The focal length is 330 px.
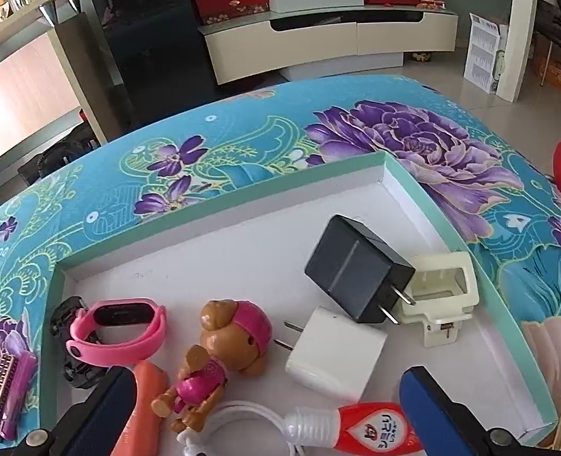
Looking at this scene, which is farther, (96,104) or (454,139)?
(96,104)

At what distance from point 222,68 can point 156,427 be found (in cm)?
128.3

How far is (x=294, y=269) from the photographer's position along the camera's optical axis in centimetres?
21.9

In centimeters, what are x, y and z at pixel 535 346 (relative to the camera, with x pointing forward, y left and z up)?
(15.0, -16.8, -6.7)

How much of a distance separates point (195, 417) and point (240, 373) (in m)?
0.040

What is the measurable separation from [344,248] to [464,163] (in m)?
0.189

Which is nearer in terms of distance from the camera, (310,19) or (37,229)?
(37,229)

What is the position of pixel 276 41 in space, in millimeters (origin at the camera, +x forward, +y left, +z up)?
(1156, 6, 762)

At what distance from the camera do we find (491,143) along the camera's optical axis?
0.295 metres

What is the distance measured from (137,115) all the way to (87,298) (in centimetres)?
113.1

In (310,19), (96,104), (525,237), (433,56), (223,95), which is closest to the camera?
(525,237)

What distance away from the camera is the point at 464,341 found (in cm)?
16.7

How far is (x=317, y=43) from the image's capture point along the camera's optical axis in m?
1.216

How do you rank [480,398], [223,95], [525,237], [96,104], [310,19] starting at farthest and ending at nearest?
[223,95], [310,19], [96,104], [525,237], [480,398]

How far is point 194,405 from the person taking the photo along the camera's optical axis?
14.0 centimetres

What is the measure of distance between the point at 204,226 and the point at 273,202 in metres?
0.057

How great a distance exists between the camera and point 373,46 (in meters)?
1.297

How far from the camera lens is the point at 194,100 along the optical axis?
119.9 centimetres

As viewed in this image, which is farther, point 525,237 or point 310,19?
point 310,19

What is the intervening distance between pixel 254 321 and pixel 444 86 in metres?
1.628

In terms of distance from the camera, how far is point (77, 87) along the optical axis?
29.18 inches

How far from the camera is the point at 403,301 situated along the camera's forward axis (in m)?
0.165

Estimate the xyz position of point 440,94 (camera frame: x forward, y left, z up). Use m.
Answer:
(0.385, -0.220, 0.193)
